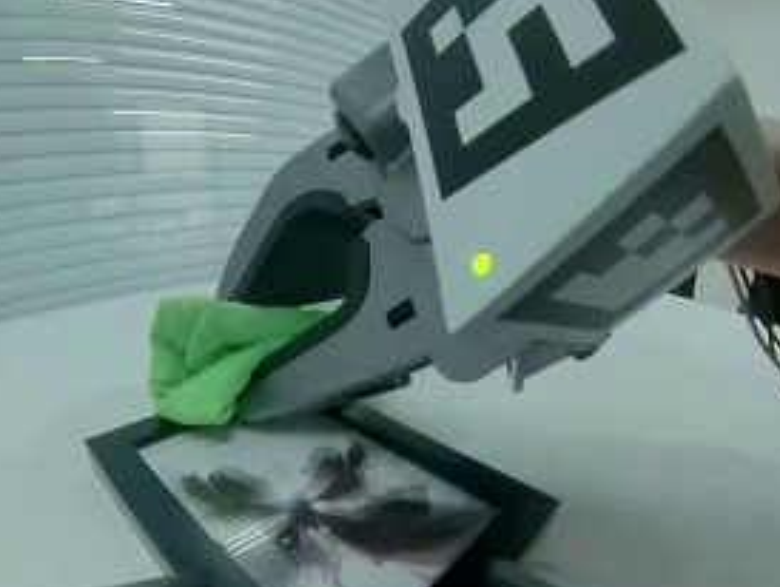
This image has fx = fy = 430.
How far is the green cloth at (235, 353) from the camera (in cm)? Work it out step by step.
Physical size ≈ 4.5 cm
Edge pixels: (229, 419), (240, 306)
Size in the image = sqrt((240 - 229)^2 + (419 - 306)^2) = 114 px
Depth = focal length * physical size / size in the image = 430 * 4.5 / 114 = 17.0 cm
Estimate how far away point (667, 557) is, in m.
0.129
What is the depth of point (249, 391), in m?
0.168
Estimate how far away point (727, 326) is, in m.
0.420
